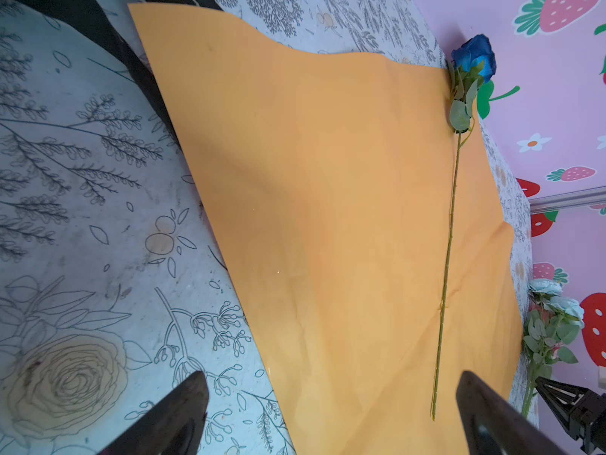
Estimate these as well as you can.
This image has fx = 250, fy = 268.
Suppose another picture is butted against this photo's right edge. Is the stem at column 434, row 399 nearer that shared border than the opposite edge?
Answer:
yes
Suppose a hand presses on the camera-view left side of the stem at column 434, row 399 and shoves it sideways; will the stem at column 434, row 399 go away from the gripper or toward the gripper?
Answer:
away from the gripper
